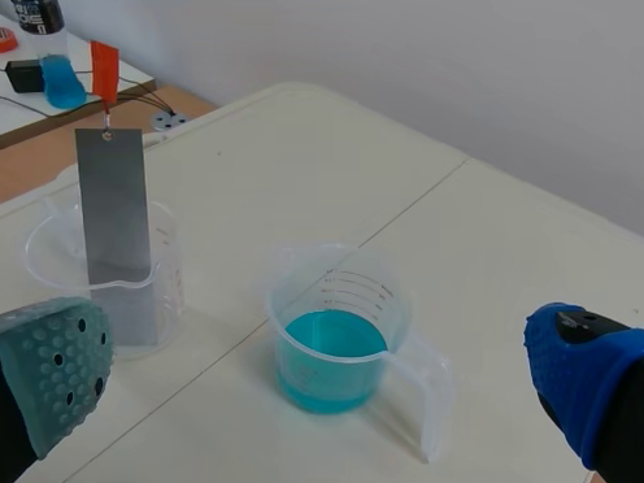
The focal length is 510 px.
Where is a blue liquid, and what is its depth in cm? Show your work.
Location: (62, 87)
Endpoints: (44, 87), (76, 76)
Apparent size = sqrt((76 - 44)^2 + (87 - 76)^2) = 34 px
Physical size: about 6.0 cm
Depth = focal length * physical size / apparent size = 510 * 6.0 / 34 = 90.0 cm
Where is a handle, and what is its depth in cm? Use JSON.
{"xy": [417, 360], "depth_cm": 29.9}
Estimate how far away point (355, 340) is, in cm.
37.1
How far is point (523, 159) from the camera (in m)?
0.689
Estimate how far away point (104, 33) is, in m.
1.091
